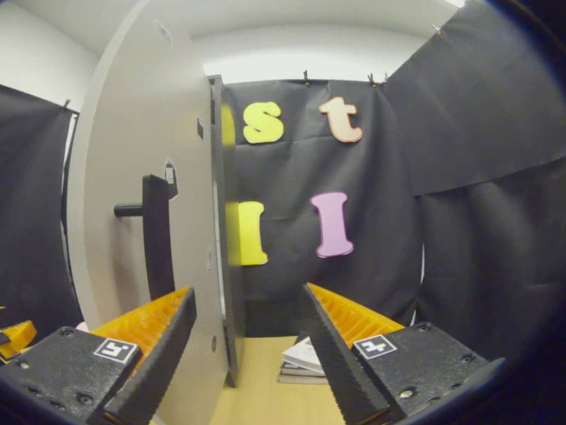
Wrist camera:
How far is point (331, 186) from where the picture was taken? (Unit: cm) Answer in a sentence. Point (331, 186) sits 91.6 cm from the camera.
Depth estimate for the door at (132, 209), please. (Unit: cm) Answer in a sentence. The z-distance from the camera to the door at (132, 209) is 13.1 cm.
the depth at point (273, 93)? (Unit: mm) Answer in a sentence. From the lens, point (273, 93) is about 965 mm away.
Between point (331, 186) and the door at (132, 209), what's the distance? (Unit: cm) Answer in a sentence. distance from point (331, 186) to the door at (132, 209) is roughly 84.9 cm
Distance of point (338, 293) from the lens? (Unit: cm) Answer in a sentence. Along the camera's viewing axis, point (338, 293) is 88.0 cm out.
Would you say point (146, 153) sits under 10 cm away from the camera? no
